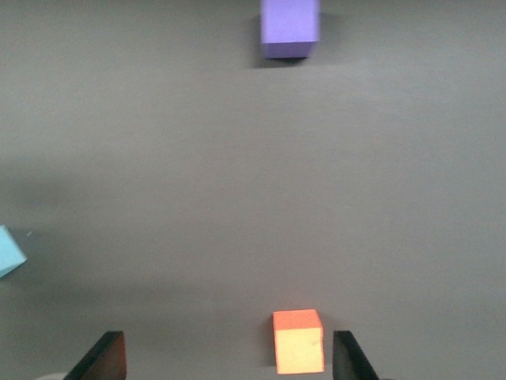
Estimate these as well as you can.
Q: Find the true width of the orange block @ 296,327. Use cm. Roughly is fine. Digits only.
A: 6
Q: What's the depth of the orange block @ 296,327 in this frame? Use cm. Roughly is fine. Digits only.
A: 48
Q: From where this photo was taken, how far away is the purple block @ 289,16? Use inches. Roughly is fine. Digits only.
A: 16
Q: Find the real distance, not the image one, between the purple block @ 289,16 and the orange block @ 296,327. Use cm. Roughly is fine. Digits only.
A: 39
